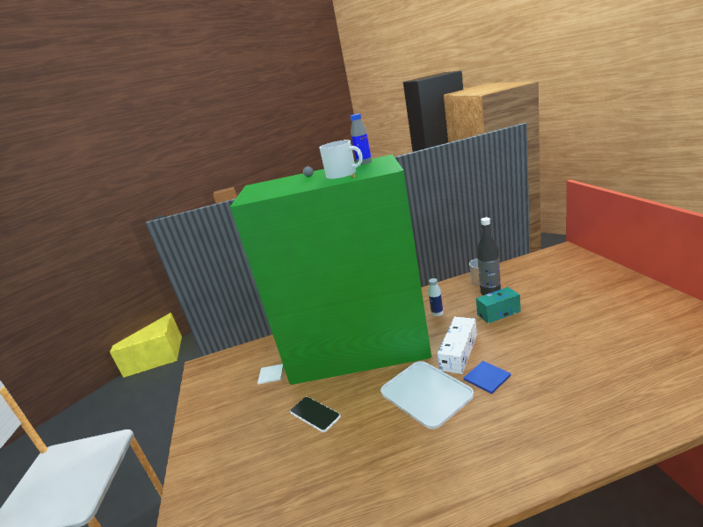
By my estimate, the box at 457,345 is 1.29 m from the camera.
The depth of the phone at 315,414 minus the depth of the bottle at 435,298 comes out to -0.30 m.
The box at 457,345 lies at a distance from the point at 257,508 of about 0.70 m.
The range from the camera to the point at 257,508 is 1.00 m.
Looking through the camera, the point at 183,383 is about 1.51 m away.
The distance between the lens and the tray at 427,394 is 1.22 m.
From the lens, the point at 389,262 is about 1.21 m away.
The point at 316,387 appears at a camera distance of 1.34 m.
